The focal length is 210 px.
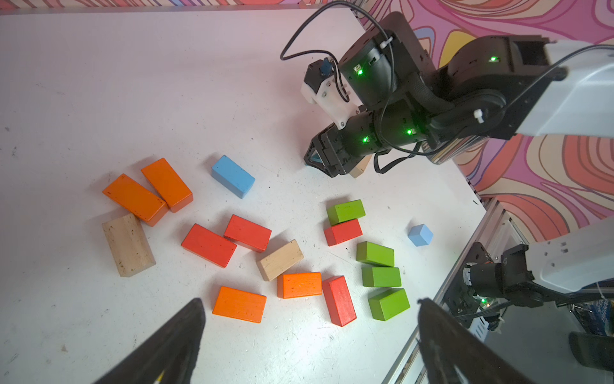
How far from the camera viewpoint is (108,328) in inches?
9.10

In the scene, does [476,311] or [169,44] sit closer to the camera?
[169,44]

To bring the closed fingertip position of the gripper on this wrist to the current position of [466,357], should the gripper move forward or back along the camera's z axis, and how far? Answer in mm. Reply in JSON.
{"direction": "back", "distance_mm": 29}

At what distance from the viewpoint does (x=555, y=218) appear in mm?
564

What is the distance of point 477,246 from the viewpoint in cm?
52.0

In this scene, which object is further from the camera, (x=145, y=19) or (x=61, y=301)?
(x=145, y=19)

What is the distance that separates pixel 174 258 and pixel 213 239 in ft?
0.180

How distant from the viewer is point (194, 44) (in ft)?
1.294

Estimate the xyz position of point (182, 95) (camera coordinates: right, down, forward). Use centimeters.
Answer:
(-20.7, -14.2, 35.2)

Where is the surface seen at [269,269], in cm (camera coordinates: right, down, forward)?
(-5.2, 10.3, 29.0)

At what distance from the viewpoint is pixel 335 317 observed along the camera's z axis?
0.315 meters

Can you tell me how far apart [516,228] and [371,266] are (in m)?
0.568

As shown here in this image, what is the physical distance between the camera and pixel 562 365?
512 mm

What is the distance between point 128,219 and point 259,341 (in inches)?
8.40

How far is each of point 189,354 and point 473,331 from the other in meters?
0.560

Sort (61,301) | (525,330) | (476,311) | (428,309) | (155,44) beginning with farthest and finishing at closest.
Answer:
(525,330), (476,311), (155,44), (61,301), (428,309)

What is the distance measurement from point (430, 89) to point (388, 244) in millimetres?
289

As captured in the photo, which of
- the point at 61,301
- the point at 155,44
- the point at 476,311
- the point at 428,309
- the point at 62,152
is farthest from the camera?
the point at 476,311

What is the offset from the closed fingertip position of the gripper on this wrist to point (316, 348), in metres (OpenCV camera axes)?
(0.011, 0.165, 0.213)

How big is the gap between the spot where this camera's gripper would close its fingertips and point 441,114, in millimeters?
212

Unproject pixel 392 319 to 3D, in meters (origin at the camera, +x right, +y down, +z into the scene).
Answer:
(0.146, 0.214, 0.373)

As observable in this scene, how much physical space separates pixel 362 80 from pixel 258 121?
22.4 centimetres

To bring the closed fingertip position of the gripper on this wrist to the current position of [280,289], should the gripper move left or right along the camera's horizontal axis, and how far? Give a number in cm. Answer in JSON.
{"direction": "left", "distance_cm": 3.8}

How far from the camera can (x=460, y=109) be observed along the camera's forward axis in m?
0.199

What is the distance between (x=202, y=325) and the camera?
0.314ft

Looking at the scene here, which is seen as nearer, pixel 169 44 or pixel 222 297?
pixel 222 297

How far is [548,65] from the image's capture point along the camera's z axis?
0.574 feet
